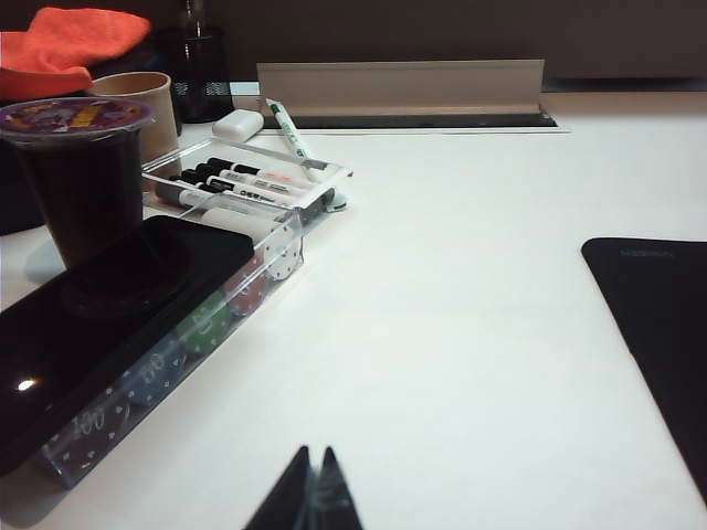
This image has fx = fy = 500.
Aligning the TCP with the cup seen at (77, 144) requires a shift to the left.
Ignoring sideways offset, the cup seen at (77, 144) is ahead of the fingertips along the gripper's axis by 8.1 inches.
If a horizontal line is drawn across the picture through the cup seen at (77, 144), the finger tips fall below it.
